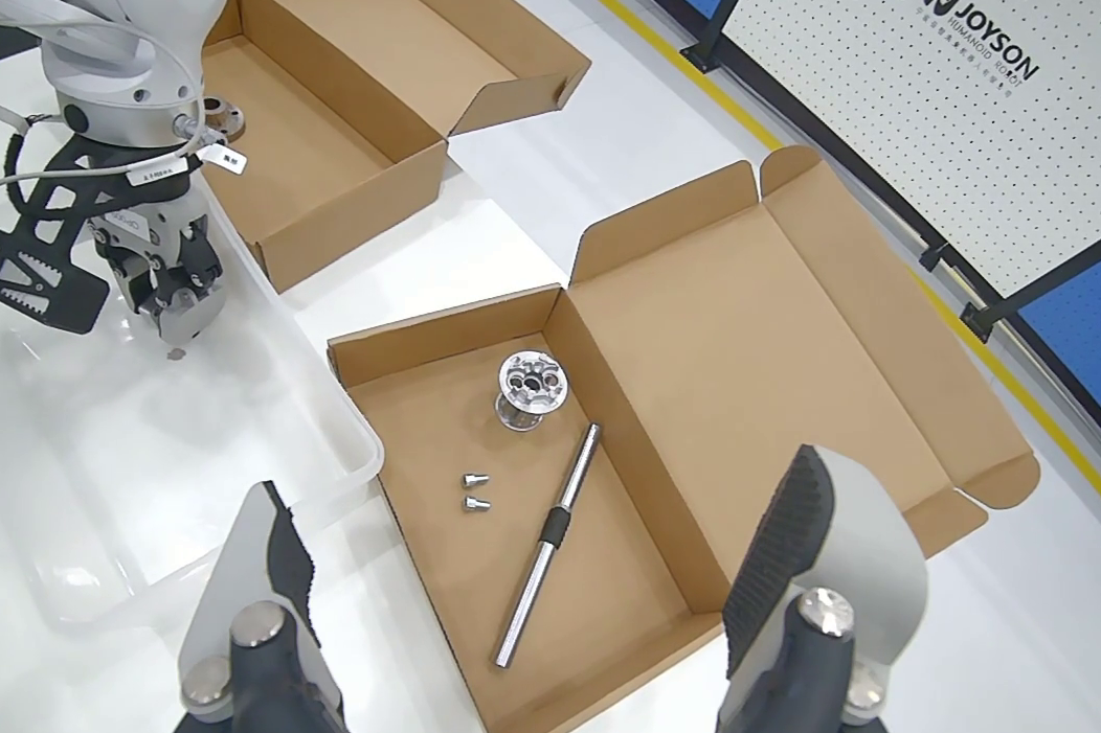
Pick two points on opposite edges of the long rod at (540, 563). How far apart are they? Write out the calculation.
Actual size: about 21.3 cm
Opposite edges: (499, 667), (596, 423)
Apparent size = sqrt((596 - 499)^2 + (667 - 423)^2) = 263 px
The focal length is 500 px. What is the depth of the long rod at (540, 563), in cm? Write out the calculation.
Distance = focal length * actual size / apparent size = 500 * 21.3 / 263 = 40.5 cm
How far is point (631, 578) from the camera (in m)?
0.426
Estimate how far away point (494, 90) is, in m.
0.495
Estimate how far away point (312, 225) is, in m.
0.418
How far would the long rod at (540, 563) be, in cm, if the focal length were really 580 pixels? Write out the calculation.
Distance = focal length * actual size / apparent size = 580 * 21.3 / 263 = 47.0 cm
